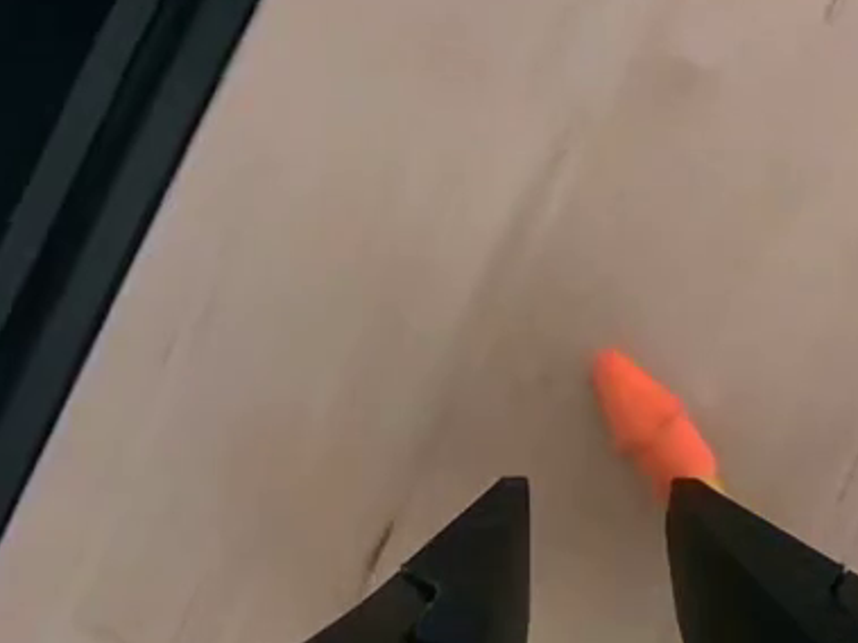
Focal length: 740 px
1. Along the direction of approach, how far does the orange pencil near (x=655, y=422) lie ahead of the tips (inches)? Format: JSON
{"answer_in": 0.3}
2. you need to point at the orange pencil near (x=655, y=422) - up or down in your camera picture? Format: JSON
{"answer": "up"}
